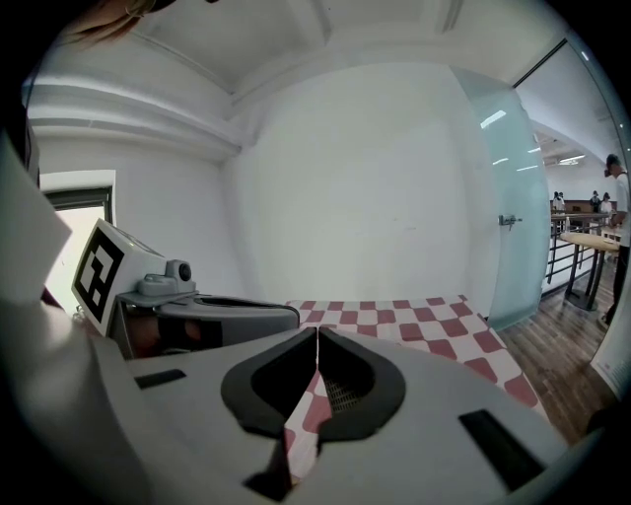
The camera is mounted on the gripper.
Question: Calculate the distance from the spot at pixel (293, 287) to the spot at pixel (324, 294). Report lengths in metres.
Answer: 0.305 metres.

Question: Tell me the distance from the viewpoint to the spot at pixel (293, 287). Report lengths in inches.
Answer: 53.6 inches.

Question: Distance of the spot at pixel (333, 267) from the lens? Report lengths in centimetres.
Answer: 120.4 centimetres.

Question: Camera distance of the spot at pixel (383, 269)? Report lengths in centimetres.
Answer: 109.1 centimetres.

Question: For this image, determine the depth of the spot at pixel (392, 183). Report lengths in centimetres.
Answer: 93.5 centimetres.

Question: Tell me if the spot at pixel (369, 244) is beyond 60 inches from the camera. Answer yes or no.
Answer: No.

